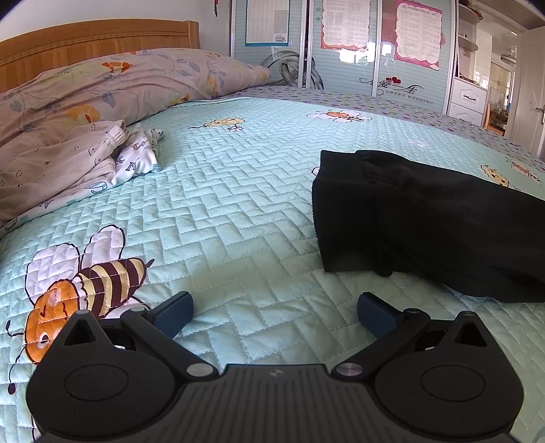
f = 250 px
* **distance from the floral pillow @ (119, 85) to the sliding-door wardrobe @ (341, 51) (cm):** 203
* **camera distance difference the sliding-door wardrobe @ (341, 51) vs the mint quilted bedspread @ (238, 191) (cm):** 153
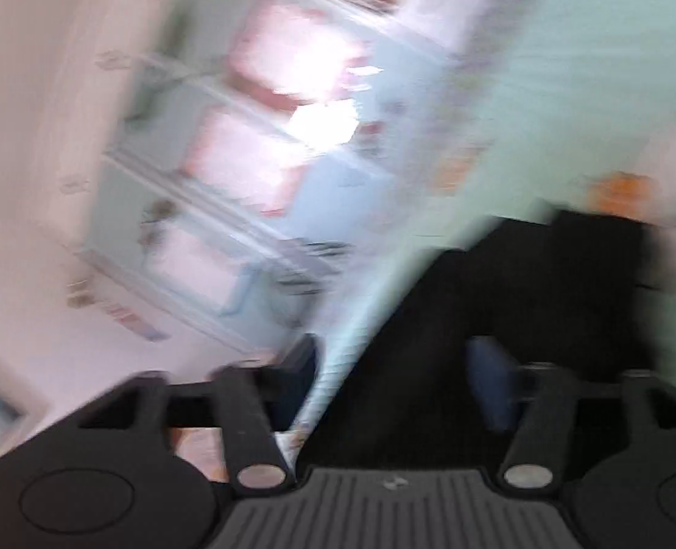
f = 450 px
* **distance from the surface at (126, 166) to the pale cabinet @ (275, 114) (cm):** 105
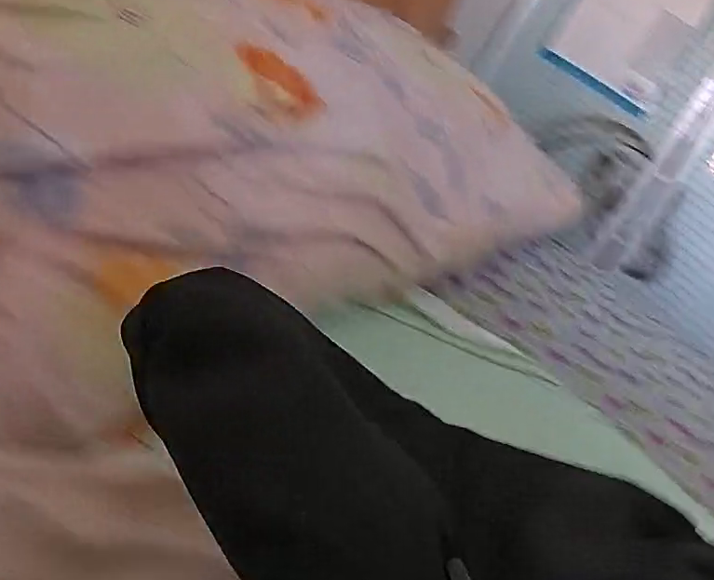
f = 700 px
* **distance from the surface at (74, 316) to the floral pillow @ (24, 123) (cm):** 15
